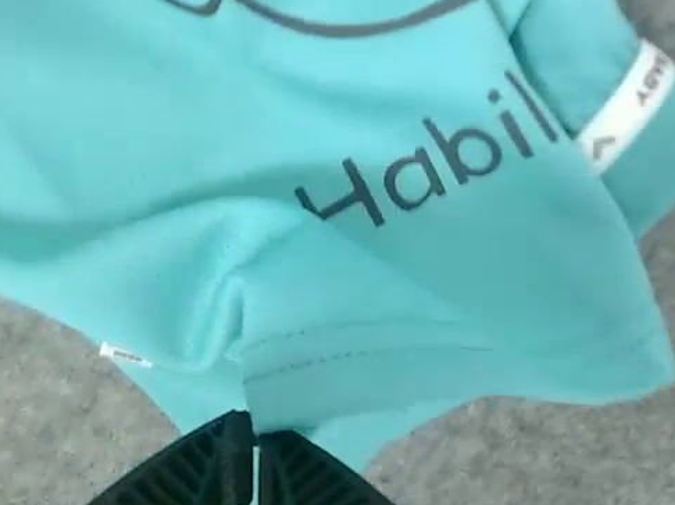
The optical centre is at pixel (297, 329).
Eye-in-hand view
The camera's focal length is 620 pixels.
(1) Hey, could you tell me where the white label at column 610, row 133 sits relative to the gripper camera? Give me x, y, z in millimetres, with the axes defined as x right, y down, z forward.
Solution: (73, -46, 147)
